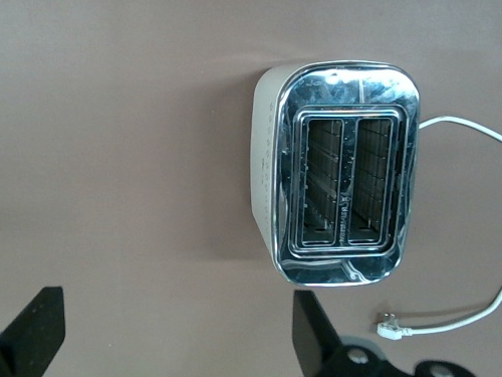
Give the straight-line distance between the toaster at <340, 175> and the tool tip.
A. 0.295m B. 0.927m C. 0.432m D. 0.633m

A. 0.295m

